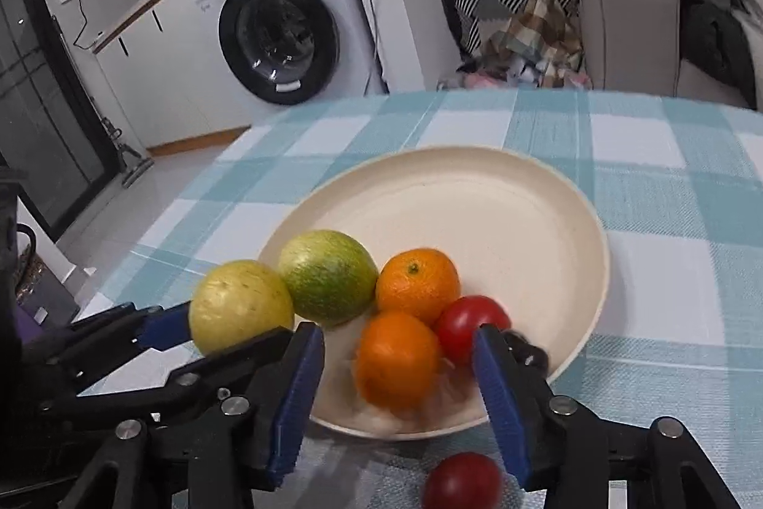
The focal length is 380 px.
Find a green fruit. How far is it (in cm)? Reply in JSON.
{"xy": [328, 275], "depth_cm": 17.3}
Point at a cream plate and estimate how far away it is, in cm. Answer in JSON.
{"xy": [504, 186], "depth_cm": 23.7}
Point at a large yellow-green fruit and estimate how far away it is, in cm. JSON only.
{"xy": [239, 315], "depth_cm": 14.3}
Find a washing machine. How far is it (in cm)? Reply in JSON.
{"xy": [276, 39], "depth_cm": 123.9}
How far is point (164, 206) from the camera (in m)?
1.450
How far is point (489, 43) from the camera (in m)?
1.341
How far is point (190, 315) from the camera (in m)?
0.146
